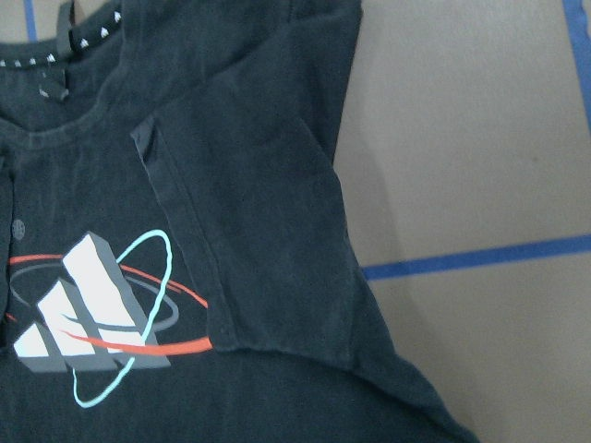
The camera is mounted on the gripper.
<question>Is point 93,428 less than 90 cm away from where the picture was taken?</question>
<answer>Yes.</answer>
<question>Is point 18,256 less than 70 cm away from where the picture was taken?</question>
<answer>Yes.</answer>
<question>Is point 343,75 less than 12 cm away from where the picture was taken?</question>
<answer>No.</answer>
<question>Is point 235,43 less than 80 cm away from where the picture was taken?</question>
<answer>Yes.</answer>
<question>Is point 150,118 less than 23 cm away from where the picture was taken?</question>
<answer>No.</answer>
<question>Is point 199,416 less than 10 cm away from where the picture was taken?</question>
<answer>No.</answer>
